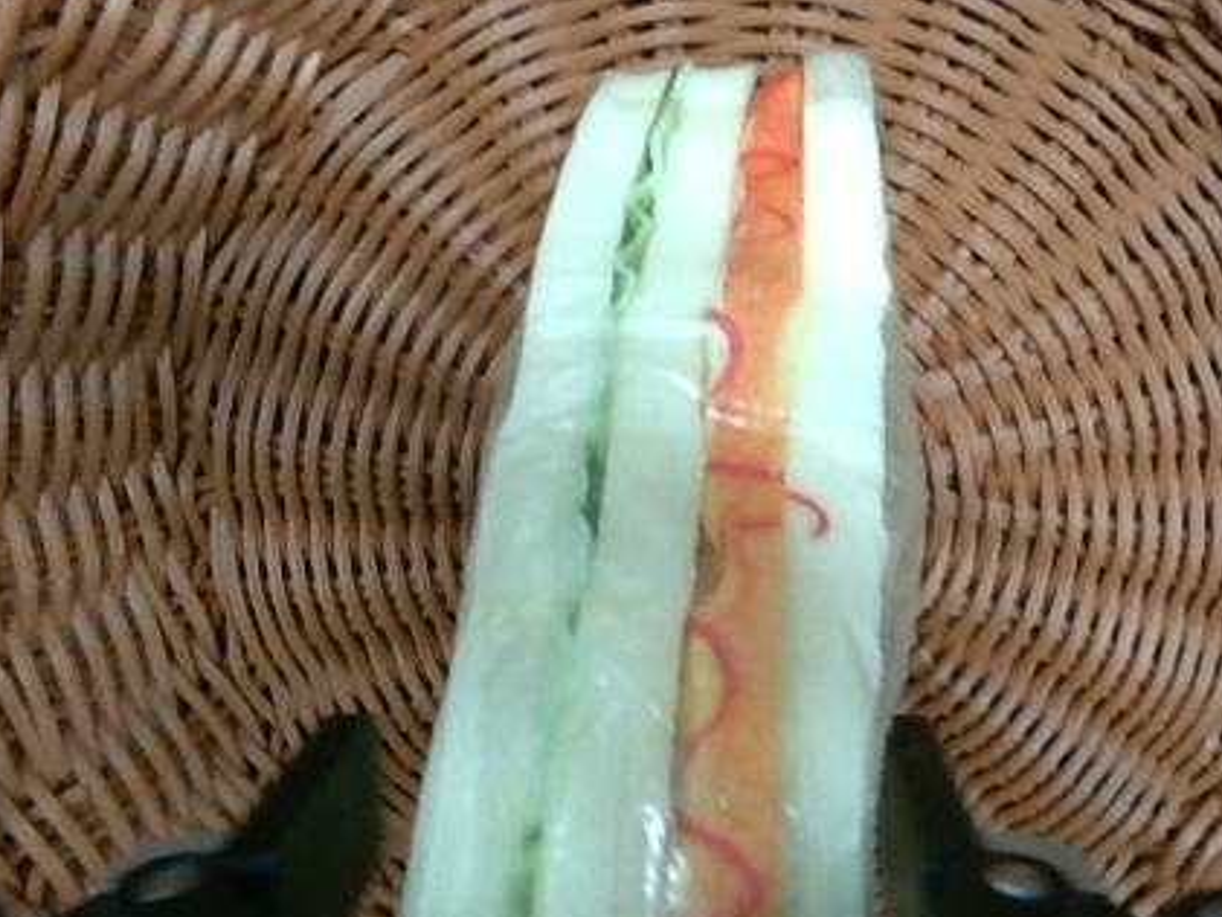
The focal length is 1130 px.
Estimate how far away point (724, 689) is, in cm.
12.2
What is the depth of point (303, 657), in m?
0.223
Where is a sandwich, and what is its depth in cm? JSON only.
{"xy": [680, 555], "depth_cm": 13.0}
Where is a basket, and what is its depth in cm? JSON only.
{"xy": [134, 349], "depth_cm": 20.9}
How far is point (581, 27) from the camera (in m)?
0.206
